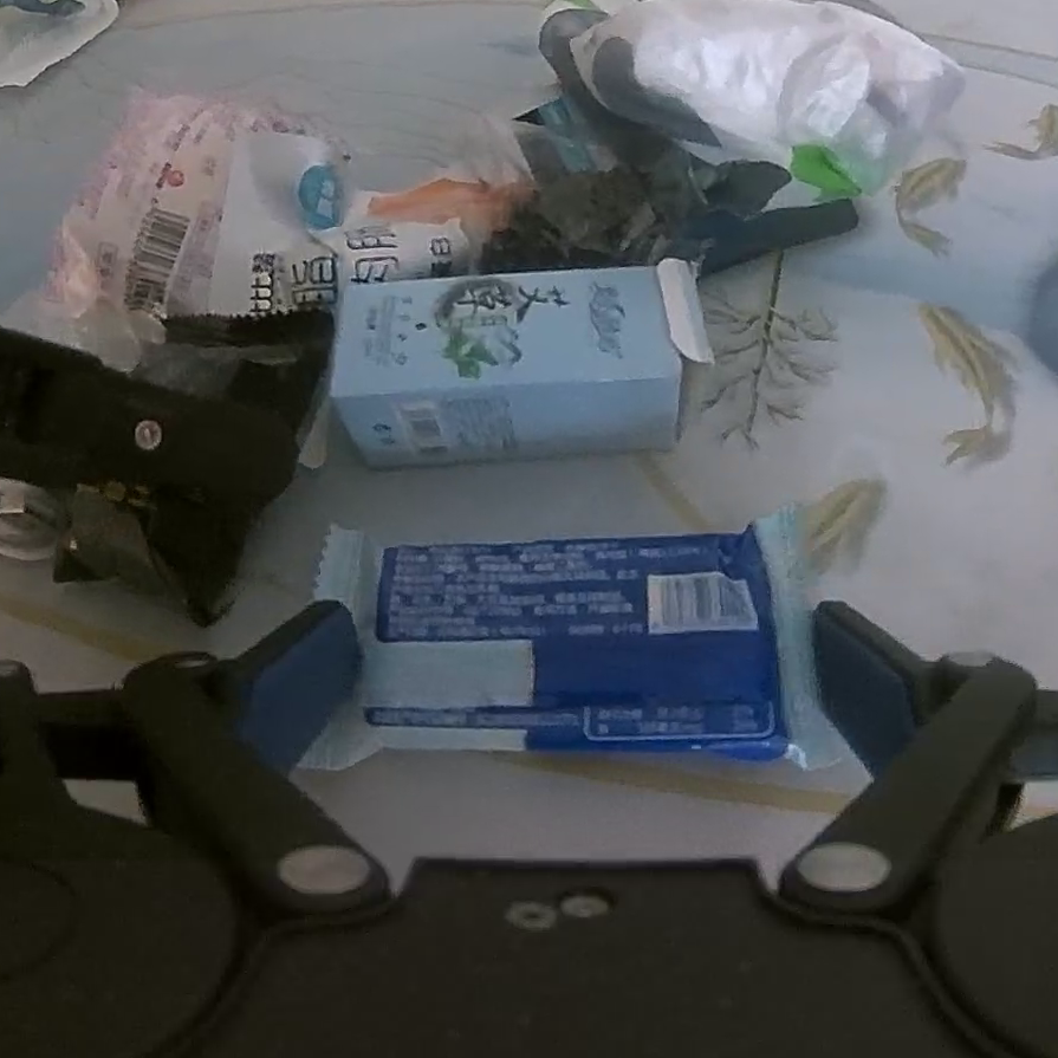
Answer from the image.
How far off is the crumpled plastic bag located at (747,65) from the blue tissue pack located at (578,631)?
Around 118 mm.
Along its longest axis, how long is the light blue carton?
Somewhere around 76 mm.
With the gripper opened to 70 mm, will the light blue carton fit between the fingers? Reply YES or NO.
YES
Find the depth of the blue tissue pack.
I'd say 139 mm.
